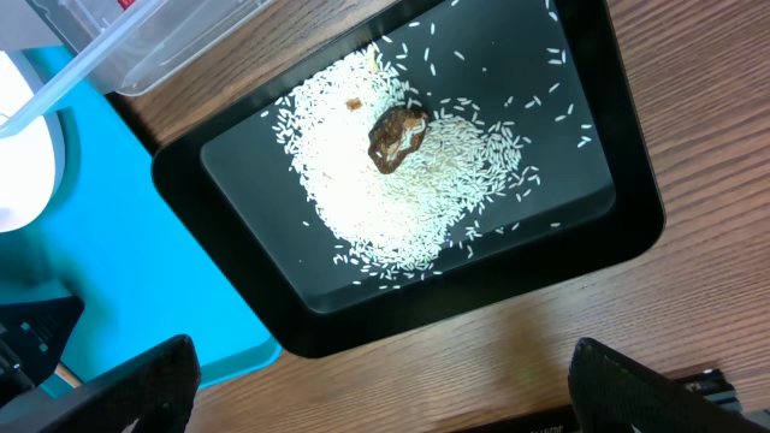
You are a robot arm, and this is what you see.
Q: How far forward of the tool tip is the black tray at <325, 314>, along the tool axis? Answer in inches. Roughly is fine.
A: The black tray at <325, 314> is 8 inches ahead.
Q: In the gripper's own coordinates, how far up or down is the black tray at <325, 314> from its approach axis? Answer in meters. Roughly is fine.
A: It's 0.14 meters down in the gripper's frame.
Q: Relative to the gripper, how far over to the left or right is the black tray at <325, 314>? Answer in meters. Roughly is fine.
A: It comes to 0.05 meters left.
